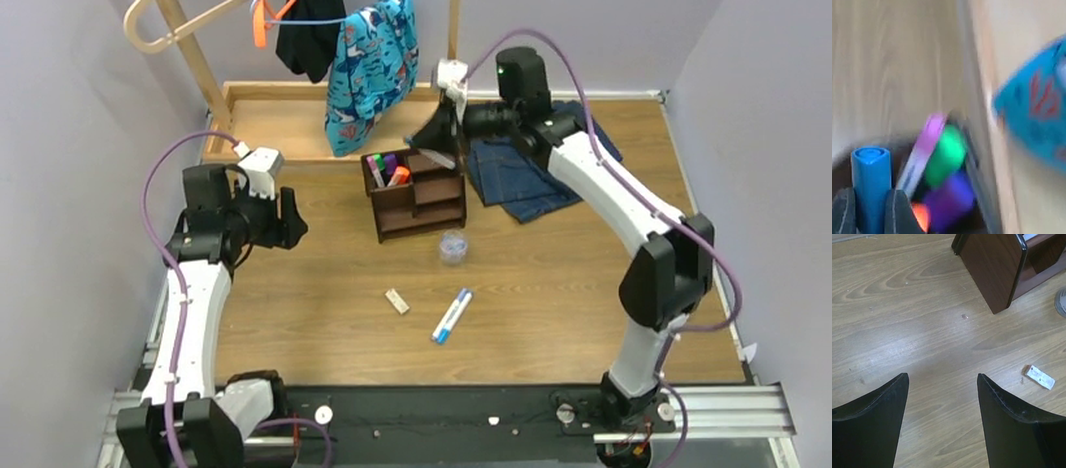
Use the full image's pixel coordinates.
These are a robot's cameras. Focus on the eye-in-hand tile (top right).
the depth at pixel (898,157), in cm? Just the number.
33.2

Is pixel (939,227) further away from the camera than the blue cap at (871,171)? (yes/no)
Yes

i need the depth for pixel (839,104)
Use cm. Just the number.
47.4

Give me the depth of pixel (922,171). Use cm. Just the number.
31.8

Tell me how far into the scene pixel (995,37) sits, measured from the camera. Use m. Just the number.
0.566

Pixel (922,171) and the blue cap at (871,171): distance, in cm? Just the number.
18.7

